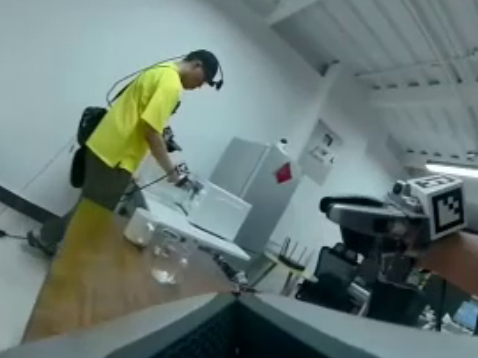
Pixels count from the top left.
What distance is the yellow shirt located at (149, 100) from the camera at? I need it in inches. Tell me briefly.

In this image, the depth of the yellow shirt located at (149, 100) is roughly 55.2in.

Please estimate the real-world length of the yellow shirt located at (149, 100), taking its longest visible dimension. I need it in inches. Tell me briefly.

The physical length of the yellow shirt located at (149, 100) comes to roughly 25.8in.

